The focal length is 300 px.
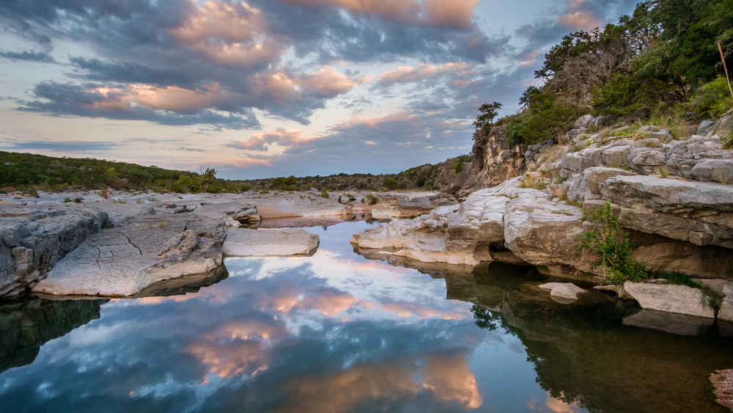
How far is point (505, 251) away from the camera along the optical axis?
1452 centimetres

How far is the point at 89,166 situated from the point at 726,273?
72.5m

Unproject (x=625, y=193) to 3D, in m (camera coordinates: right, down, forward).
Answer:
(7.44, -0.38, 8.62)

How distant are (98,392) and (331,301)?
19.6ft

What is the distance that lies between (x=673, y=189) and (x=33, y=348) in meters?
15.8

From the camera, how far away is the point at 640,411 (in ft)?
16.2

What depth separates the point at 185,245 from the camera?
12523 millimetres

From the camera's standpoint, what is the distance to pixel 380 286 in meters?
11.6

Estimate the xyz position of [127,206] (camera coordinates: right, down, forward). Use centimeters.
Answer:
(-1390, 0, 1750)

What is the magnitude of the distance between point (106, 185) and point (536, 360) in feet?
165

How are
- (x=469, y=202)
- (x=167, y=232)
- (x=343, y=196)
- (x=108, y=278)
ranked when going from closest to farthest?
(x=108, y=278), (x=167, y=232), (x=469, y=202), (x=343, y=196)

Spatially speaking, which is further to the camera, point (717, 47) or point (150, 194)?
point (150, 194)

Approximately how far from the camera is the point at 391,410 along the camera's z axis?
17.4ft

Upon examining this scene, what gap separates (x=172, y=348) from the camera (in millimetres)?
7215

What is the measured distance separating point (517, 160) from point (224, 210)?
3053cm

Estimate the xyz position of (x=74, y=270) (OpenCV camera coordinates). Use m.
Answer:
(-9.85, 2.15, 10.12)

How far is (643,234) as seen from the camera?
952cm

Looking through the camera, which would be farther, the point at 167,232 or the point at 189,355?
the point at 167,232

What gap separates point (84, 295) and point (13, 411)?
217 inches

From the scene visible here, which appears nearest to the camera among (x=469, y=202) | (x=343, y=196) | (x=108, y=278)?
(x=108, y=278)

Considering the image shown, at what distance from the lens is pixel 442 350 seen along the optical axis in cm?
728

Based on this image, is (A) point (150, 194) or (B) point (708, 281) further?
(A) point (150, 194)

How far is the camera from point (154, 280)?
1102 cm
